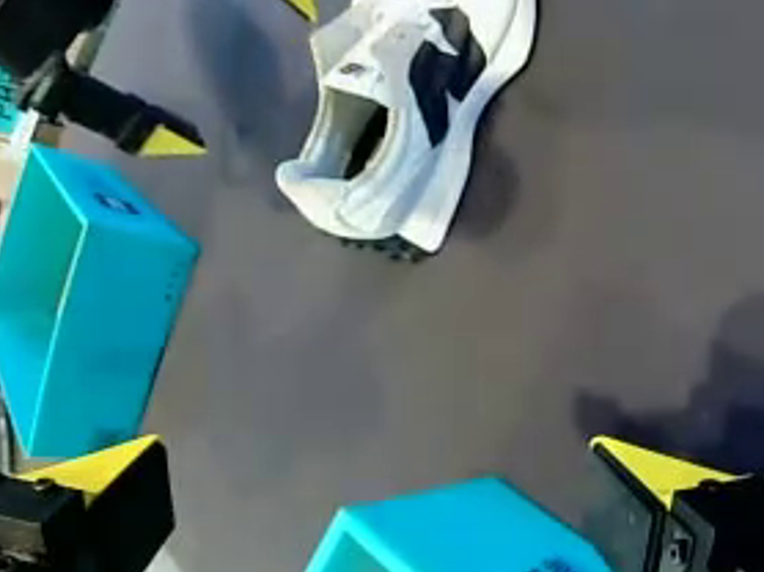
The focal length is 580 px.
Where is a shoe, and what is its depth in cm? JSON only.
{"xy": [435, 34], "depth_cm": 37.3}
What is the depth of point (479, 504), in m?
0.311
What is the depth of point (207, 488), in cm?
54.0
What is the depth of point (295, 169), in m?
0.385
